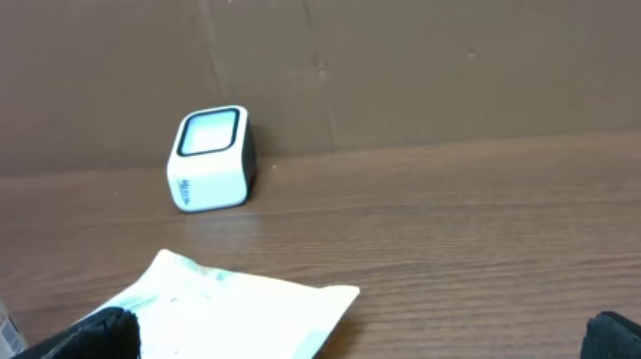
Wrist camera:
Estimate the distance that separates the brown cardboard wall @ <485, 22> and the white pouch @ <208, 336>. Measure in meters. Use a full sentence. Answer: The direct distance between the brown cardboard wall @ <485, 22> and the white pouch @ <208, 336> works out to 0.444 meters.
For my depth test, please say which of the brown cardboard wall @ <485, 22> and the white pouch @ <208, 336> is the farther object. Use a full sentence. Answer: Between the brown cardboard wall @ <485, 22> and the white pouch @ <208, 336>, the more distant from the lens is the brown cardboard wall.
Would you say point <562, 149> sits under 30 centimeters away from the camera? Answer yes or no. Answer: no
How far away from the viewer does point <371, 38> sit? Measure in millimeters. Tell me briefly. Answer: Point <371, 38> is at a depth of 573 millimeters.
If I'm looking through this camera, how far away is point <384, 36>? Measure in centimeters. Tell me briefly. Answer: The camera is separated from point <384, 36> by 56.9 centimeters.
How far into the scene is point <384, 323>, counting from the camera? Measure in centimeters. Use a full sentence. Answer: The estimated depth of point <384, 323> from the camera is 34.7 centimeters.
